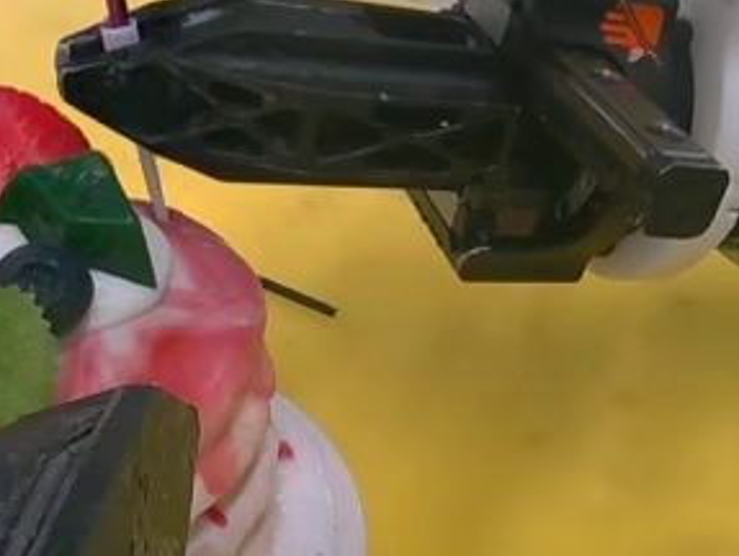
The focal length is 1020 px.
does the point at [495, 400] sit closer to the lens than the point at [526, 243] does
No.
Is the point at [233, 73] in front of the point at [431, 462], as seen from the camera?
Yes.
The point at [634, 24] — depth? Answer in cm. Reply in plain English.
Along the camera's viewing axis, the point at [634, 24] is 17.3 cm out.
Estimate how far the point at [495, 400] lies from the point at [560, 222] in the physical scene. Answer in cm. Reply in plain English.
The point at [560, 222] and the point at [495, 400] are 7.5 cm apart.
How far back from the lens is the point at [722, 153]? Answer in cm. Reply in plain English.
The distance between the lens and the point at [722, 153] is 17.8 cm.
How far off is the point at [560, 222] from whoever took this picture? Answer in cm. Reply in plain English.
From the lens, the point at [560, 222] is about 19.4 cm away.
